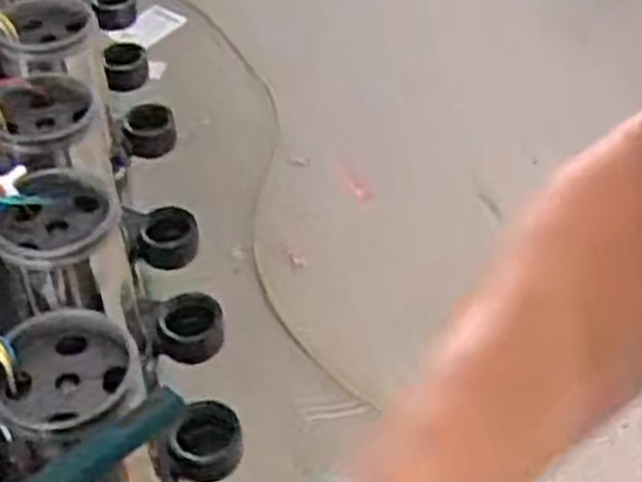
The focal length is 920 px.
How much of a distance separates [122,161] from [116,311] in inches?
11.87

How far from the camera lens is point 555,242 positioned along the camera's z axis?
41.6cm

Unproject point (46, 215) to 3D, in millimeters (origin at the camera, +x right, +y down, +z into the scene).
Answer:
(-197, -18, 650)

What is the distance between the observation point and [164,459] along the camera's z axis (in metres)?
0.659

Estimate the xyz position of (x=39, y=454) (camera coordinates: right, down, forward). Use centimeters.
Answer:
(-16.8, 12.7, 53.6)

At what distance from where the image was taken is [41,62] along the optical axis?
0.766m

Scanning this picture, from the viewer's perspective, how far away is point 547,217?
1.391 feet

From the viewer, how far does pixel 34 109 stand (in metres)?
0.738

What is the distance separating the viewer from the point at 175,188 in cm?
207.8

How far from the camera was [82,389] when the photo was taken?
0.550m

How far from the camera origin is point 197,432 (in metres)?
0.700

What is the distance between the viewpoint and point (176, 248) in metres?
0.816

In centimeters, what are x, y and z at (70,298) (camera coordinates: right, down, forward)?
(-18.7, 4.3, 67.6)
